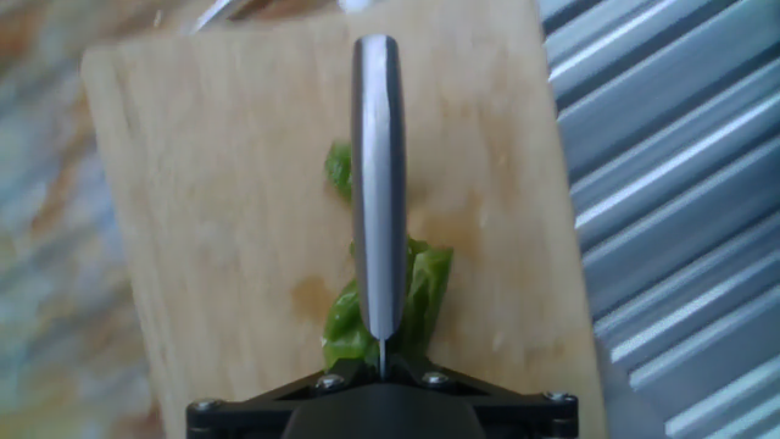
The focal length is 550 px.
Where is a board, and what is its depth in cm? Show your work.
Pixel: (221, 104)
Edge pixels: (130, 274), (570, 207)
Size in the image = √((570 - 130)² + (274 - 207)²) = 445 px
Physical size ≈ 23.4 cm
Distance from the camera = focal length · physical size / size in the image = 550 · 23.4 / 445 = 28.9 cm
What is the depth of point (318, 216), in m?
0.28
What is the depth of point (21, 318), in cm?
29.8
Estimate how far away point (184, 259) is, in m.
0.28
